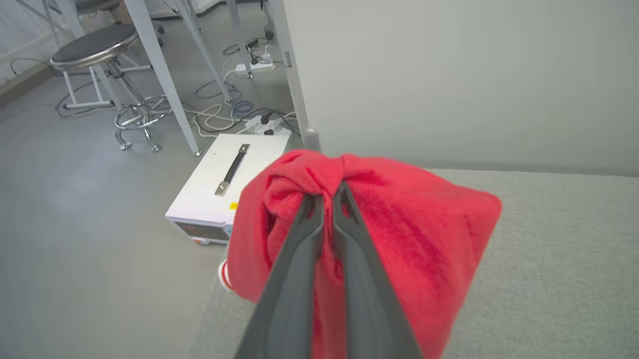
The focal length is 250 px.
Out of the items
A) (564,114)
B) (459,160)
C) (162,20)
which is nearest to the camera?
(564,114)

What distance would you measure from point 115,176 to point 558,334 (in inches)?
54.51

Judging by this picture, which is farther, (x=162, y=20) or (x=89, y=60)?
(x=162, y=20)

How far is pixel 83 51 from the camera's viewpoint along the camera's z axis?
2.625ft

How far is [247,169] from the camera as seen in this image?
71.0 cm

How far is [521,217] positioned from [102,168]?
1469 mm

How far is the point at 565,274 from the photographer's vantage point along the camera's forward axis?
25.7 cm

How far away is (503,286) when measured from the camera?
0.259 m

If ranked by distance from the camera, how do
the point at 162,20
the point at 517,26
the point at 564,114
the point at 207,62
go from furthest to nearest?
the point at 162,20 > the point at 207,62 > the point at 564,114 > the point at 517,26

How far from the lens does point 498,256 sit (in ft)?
0.925

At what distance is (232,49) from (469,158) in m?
1.779

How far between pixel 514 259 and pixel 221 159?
0.721 m

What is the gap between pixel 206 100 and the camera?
52.91 inches

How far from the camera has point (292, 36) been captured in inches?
19.31

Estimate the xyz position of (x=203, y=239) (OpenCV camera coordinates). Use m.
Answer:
(-0.343, 0.203, 0.716)

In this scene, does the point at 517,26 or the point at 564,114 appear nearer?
the point at 517,26

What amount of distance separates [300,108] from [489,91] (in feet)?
1.369

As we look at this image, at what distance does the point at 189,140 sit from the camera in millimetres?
981

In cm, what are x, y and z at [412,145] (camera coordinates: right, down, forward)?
(23.8, -6.5, 62.9)

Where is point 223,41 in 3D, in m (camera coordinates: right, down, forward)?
(-0.767, -1.038, 1.928)

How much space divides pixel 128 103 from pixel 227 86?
553mm

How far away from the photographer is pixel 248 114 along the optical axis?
1.188 metres

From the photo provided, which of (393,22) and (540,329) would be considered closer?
(540,329)
